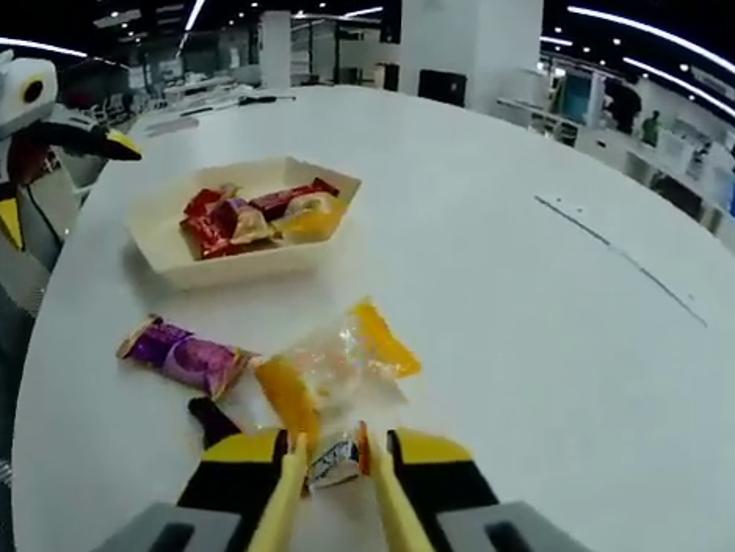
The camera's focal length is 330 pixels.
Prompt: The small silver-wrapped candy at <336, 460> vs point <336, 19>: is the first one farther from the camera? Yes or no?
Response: no

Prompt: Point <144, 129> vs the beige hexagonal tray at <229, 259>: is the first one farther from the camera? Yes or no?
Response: yes

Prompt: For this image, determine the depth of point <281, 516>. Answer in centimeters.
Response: 5.7

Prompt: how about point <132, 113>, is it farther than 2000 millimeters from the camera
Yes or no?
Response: yes

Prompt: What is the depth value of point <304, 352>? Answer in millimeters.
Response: 160

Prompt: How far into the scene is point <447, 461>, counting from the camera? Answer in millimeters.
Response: 82

